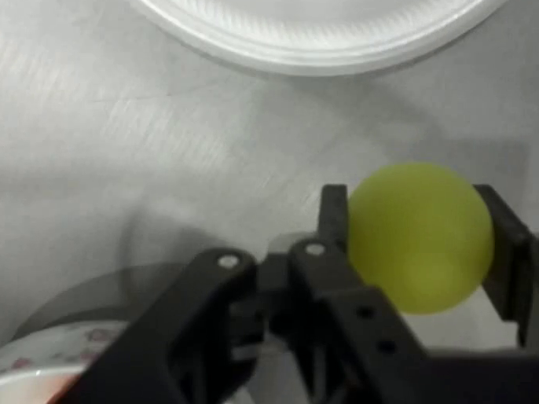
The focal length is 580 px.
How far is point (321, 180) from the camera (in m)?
0.30
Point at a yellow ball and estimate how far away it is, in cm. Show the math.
Position in the image: (419, 249)
Opposite edges: (421, 163), (421, 314)
Span in pixels = 314 - 163 = 151 px
True span ~ 4.2 cm
Depth = focal length * true span / span in pixels = 580 * 4.2 / 151 = 16.1 cm
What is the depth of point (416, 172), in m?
0.16
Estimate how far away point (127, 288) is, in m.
0.31
